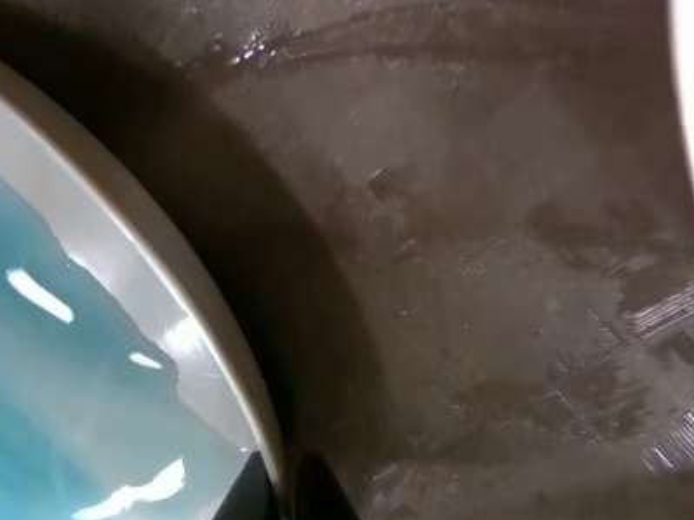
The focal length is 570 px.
From where the camera stands, is the point at (x=2, y=40) or the point at (x=190, y=506) closer? Use a full sentence.

Comparing the point at (x=2, y=40) with the point at (x=190, y=506), the nearer to the camera is the point at (x=2, y=40).

